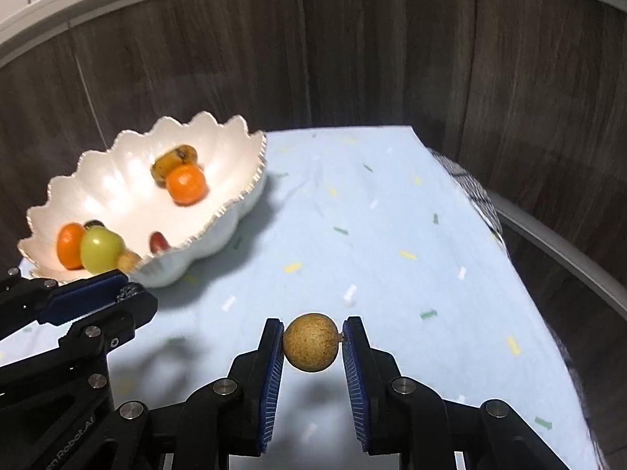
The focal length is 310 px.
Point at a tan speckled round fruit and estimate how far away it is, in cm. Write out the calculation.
Pixel: (310, 342)
Edges: (283, 336), (338, 348)
Size in the image = sqrt((338 - 283)**2 + (348 - 336)**2) = 56 px
Real size ~ 2.1 cm
Depth = focal length * real size / size in the image = 310 * 2.1 / 56 = 11.6 cm
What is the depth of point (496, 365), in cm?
17.9
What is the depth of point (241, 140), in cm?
33.4
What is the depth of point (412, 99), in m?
0.434
